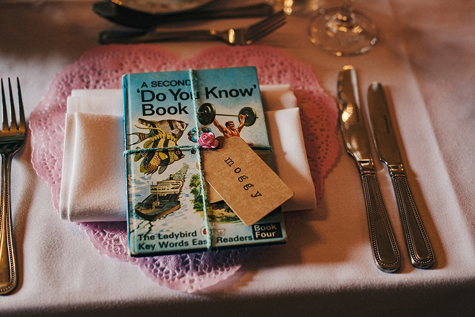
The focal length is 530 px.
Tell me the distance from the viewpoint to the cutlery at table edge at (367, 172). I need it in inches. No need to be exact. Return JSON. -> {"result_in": 18}
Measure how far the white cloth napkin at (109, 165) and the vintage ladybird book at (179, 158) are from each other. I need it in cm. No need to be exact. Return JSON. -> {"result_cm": 6}
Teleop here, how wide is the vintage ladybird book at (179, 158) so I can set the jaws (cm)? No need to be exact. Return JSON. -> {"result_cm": 11}
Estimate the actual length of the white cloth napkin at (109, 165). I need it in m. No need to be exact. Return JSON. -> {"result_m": 0.19}
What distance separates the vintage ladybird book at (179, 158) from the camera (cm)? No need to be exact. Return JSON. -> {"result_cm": 41}
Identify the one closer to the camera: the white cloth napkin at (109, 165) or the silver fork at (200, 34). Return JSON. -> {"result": "white cloth napkin"}
